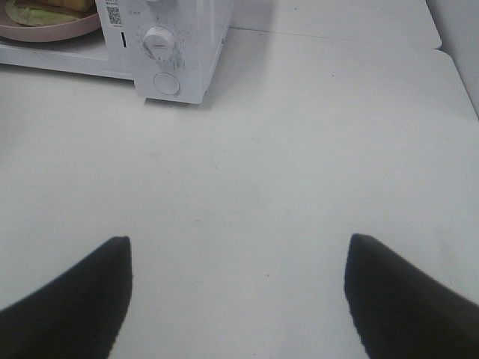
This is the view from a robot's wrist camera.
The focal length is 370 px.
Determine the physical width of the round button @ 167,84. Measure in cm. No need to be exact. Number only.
3

